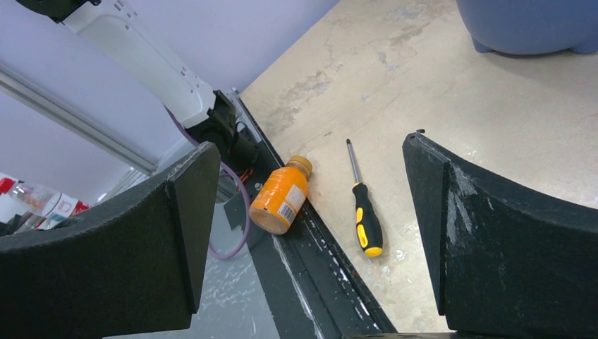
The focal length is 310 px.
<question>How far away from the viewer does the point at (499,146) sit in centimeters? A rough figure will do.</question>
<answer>37cm</answer>
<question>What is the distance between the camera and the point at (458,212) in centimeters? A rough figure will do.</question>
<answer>9cm</answer>
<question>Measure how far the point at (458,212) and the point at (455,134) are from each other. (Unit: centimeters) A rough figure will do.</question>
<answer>37cm</answer>
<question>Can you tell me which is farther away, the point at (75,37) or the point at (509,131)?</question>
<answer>the point at (75,37)</answer>
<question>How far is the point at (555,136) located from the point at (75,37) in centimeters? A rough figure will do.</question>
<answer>83cm</answer>
